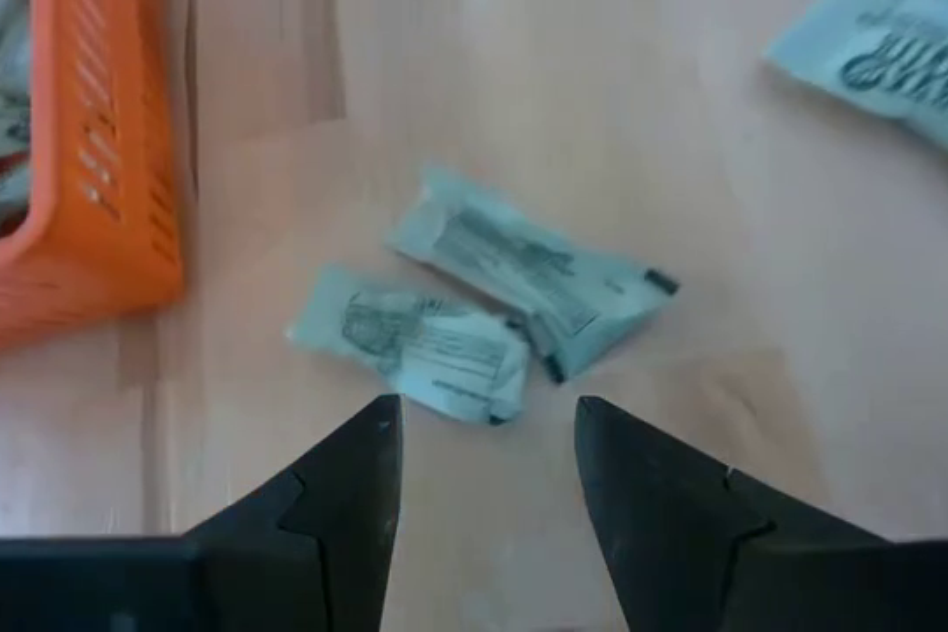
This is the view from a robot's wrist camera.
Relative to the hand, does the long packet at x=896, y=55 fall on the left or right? right
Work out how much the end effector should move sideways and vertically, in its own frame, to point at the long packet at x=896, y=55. 90 millimetres to the right, 68 millimetres up
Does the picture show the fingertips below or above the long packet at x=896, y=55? below
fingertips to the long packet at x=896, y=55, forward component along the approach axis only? approx. 39 millimetres
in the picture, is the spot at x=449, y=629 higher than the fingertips no
